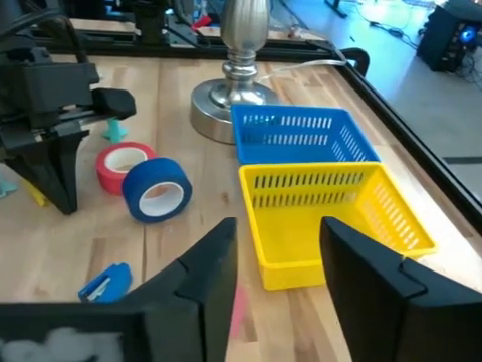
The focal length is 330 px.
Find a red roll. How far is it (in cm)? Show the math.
Position in the image: (127, 154)
Endpoints: (101, 184), (137, 143)
Apparent span = sqrt((137 - 101)^2 + (184 - 143)^2) = 55 px
True span ≈ 6.1 cm
Depth = focal length * true span / apparent span = 330 * 6.1 / 55 = 36.6 cm
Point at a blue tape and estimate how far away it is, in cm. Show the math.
Position in the image: (155, 177)
Endpoints: (125, 201), (186, 178)
Apparent span = sqrt((186 - 125)^2 + (201 - 178)^2) = 65 px
True span ≈ 5.7 cm
Depth = focal length * true span / apparent span = 330 * 5.7 / 65 = 28.9 cm
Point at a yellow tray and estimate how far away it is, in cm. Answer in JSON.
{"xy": [295, 192], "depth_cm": 34.0}
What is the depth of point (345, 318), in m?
0.095
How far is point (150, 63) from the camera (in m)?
0.581
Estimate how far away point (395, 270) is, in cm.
7.2
